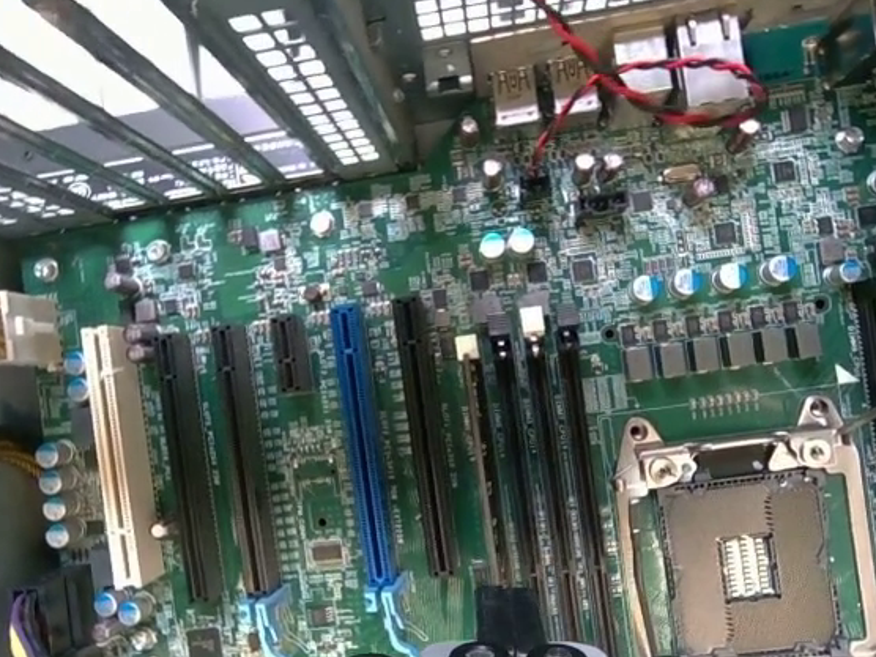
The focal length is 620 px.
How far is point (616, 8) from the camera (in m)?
0.166
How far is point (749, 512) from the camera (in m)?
0.196
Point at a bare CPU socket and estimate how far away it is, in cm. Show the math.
Position in the image: (742, 566)
Edge pixels: (671, 578), (826, 562)
Apparent size = √((826 - 671)² + (578 - 562)²) = 156 px
Actual size ≈ 4.8 cm
Depth = focal length × actual size / apparent size = 620 × 4.8 / 156 = 19.1 cm
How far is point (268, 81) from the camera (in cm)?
13.7
